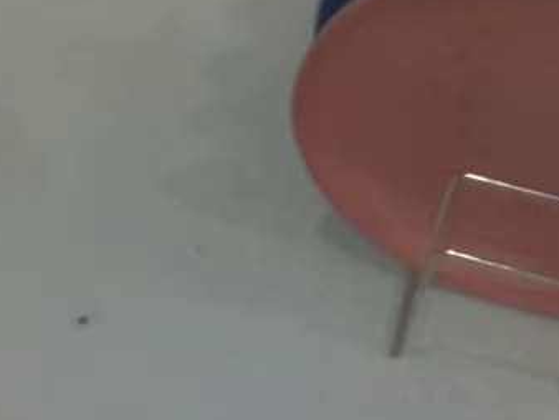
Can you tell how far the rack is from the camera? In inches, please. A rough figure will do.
18 inches
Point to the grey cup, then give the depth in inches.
This photo doesn't show any grey cup.
